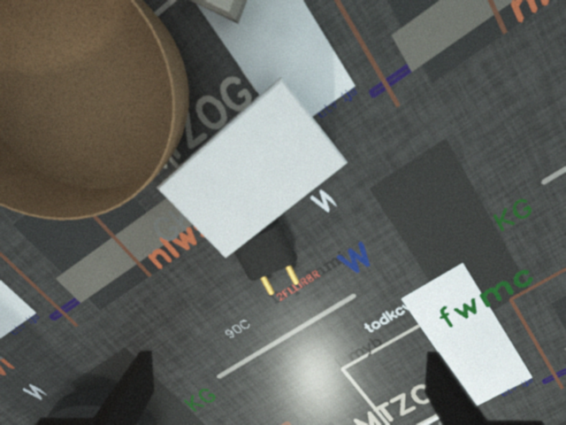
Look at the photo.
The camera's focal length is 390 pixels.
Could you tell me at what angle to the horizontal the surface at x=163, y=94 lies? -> about 0°
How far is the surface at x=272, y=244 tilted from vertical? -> about 89°
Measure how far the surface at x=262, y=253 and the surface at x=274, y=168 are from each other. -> about 6.9 cm
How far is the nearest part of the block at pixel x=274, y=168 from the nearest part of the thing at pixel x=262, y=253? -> about 0.5 cm
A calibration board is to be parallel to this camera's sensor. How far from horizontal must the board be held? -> about 20°
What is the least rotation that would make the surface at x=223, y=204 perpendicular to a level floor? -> about 90°
